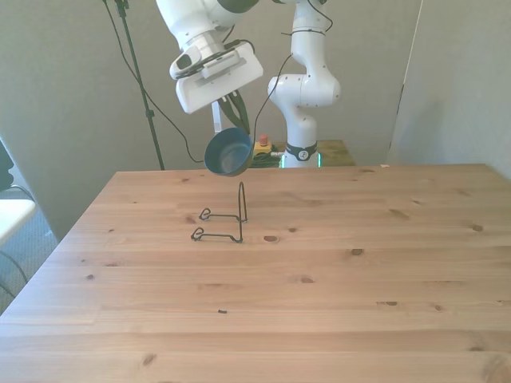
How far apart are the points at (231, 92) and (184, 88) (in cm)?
10.2
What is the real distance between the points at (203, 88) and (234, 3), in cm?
17.6
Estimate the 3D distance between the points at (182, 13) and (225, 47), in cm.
11.0
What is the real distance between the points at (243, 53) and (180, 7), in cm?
15.5
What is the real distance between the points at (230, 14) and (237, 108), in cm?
19.0
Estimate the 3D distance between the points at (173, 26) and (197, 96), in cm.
14.2
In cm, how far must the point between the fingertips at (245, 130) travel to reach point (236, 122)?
3.1
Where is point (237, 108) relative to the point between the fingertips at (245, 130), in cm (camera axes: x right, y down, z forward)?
-1.7, -4.6, -2.2
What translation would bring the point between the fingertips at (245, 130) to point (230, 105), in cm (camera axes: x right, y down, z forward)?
-3.3, -5.0, -2.7
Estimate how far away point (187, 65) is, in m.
0.644
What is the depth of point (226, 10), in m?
0.649
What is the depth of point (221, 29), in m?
0.710
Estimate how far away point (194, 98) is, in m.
0.670
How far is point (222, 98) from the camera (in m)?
0.695
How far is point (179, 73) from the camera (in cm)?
64.7
